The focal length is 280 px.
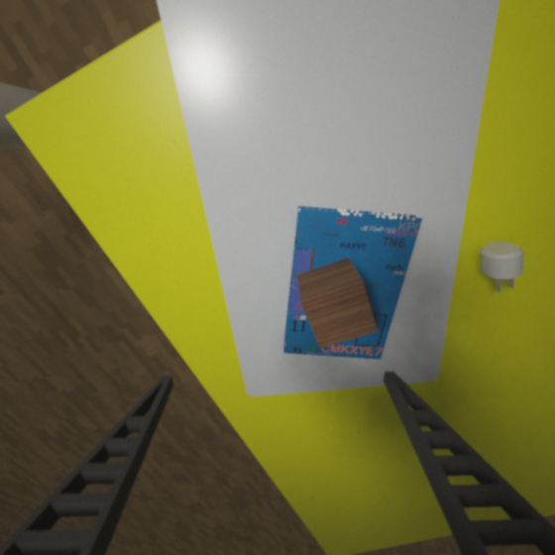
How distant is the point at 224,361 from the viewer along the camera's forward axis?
361mm

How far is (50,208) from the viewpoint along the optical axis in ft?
3.430

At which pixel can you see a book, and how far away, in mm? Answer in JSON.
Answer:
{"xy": [372, 258], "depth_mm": 283}

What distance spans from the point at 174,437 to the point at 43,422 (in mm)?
731

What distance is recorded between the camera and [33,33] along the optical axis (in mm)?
827

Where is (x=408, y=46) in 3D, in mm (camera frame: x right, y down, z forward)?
(106, -186, 221)

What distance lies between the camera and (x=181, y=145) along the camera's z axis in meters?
0.254

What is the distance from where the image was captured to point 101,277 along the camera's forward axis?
116.5cm

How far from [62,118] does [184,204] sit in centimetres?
12.4

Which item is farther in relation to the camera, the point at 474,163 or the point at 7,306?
the point at 7,306

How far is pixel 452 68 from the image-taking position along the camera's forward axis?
228 mm

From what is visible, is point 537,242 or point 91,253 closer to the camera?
point 537,242

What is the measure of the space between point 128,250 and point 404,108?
302 mm

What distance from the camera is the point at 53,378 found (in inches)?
55.31

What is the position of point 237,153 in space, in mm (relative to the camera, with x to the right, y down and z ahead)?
(-37, -115, 255)

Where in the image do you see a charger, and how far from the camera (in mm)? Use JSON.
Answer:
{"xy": [501, 263], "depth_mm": 266}

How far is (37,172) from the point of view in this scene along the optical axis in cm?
99.2

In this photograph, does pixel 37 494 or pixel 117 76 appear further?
pixel 37 494

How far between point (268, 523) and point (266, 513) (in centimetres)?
13.0

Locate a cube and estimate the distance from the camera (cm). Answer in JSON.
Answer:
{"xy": [336, 302], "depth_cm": 24.1}
